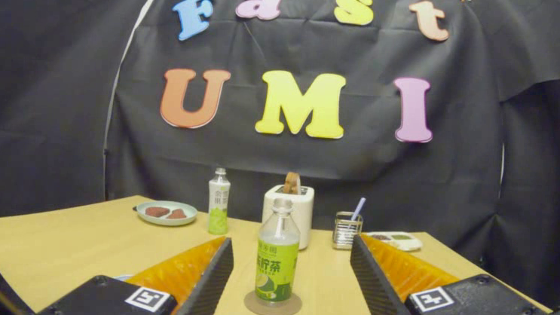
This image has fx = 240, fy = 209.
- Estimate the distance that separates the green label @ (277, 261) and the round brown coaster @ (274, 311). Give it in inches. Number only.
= 4.4
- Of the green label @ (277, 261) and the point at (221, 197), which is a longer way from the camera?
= point at (221, 197)
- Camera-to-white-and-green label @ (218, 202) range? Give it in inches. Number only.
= 25.8
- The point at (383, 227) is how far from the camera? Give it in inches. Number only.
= 32.2
